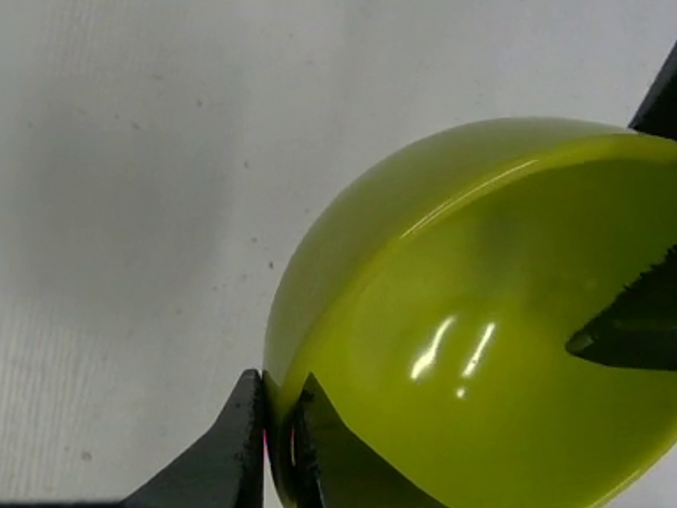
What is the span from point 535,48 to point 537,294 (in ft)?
0.95

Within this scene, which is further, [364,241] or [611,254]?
[611,254]

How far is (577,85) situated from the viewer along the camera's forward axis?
18.07 inches

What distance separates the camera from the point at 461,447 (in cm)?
18.7

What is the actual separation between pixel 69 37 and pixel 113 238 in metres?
0.09

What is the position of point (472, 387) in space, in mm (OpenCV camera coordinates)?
(36, 37, 192)

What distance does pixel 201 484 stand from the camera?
0.08 meters

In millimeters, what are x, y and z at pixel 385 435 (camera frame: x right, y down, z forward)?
(12, 48, 182)

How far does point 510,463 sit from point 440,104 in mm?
254

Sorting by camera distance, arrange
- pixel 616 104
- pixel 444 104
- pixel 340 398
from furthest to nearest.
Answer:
pixel 616 104 → pixel 444 104 → pixel 340 398

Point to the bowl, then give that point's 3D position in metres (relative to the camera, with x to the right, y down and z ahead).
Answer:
[505, 326], at (0.045, 0.020, 0.191)

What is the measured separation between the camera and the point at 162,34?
11.95 inches

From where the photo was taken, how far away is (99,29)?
11.33 inches

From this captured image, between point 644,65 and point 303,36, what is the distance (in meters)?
0.28

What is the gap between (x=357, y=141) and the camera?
1.201 ft

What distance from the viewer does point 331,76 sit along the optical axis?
1.162 feet

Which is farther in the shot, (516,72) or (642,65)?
(642,65)

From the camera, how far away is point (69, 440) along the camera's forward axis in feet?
0.95
